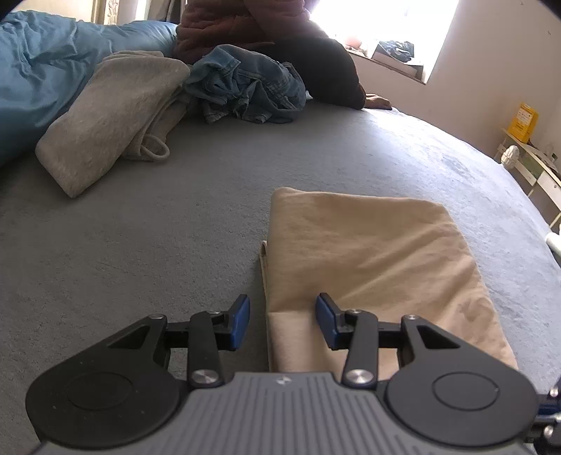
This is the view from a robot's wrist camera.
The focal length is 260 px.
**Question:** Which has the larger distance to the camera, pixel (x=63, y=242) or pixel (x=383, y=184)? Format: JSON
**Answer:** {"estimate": "pixel (x=383, y=184)"}

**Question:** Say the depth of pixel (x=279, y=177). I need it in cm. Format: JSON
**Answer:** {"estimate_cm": 31.3}

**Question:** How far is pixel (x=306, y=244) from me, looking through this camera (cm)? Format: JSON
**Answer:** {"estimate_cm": 16.4}

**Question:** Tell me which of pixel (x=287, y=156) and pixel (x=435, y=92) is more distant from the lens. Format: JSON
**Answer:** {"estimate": "pixel (x=435, y=92)"}

